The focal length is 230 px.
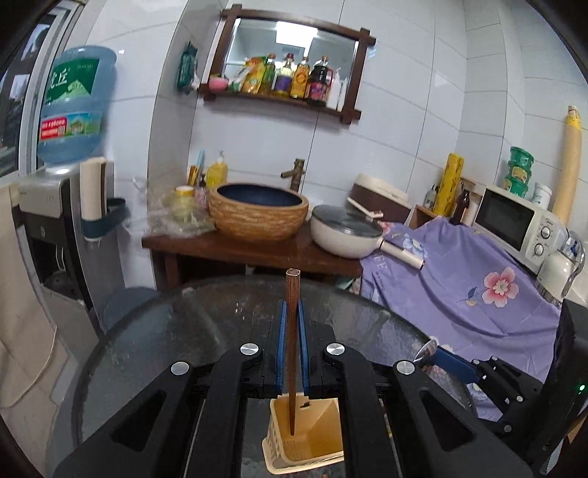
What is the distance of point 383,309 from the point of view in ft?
1.900

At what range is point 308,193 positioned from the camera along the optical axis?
3.643ft

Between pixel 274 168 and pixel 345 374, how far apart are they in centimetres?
106.9

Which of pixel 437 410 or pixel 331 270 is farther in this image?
pixel 331 270

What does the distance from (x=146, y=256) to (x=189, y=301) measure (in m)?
0.447

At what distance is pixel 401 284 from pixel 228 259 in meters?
0.613

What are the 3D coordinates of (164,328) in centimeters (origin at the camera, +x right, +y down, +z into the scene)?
(-25.6, 16.1, 37.3)

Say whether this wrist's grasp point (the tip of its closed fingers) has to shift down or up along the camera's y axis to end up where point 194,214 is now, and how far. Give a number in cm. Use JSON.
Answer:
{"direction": "up", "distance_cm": 15.1}

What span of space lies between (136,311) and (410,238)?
0.913 m

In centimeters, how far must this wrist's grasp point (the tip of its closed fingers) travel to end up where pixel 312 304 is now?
43.7

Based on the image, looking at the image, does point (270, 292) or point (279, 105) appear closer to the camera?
point (270, 292)

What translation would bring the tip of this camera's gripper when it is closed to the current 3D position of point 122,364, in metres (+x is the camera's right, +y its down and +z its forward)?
(-0.297, 0.169, 0.135)

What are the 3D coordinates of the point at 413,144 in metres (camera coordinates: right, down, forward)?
(0.664, -0.567, 1.027)

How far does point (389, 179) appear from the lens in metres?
1.113

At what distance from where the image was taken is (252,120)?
0.924m

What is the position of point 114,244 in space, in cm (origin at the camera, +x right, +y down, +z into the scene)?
(-70.6, -1.1, 68.3)

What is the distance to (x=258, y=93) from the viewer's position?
31.29 inches

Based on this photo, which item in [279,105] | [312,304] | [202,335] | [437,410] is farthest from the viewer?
[279,105]

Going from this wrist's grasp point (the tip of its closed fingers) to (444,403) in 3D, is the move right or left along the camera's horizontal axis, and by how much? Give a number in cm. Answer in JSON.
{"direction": "right", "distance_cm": 4.5}

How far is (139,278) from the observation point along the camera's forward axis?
786 millimetres

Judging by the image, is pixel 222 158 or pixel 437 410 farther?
pixel 222 158

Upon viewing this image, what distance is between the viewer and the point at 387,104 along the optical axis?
0.922 metres

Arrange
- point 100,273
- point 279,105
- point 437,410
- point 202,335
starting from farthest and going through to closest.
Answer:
1. point 279,105
2. point 100,273
3. point 202,335
4. point 437,410

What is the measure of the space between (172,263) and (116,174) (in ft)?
1.319

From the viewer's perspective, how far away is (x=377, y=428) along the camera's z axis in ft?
0.134

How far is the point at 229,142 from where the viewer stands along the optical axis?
0.959 meters

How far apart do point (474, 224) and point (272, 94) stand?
111.5cm
